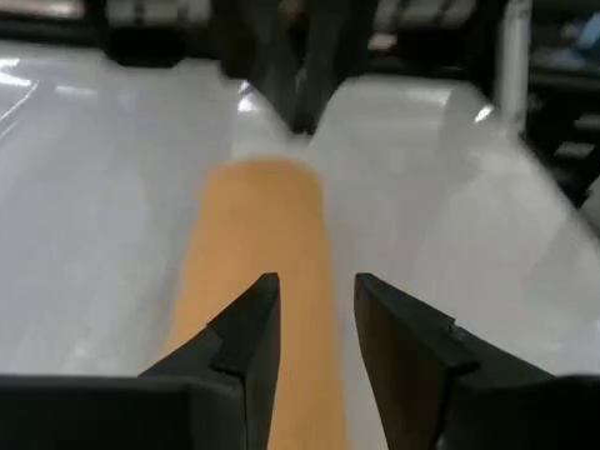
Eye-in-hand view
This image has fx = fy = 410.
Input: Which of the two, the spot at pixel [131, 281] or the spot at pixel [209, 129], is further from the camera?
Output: The spot at pixel [209, 129]
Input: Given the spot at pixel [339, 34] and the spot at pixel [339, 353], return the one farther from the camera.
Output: The spot at pixel [339, 353]
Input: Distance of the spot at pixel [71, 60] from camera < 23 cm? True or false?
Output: False
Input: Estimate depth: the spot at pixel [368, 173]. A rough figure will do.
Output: 40 cm
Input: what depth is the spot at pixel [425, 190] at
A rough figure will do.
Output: 39 cm
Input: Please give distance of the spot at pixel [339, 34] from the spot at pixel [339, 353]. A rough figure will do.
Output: 17 cm
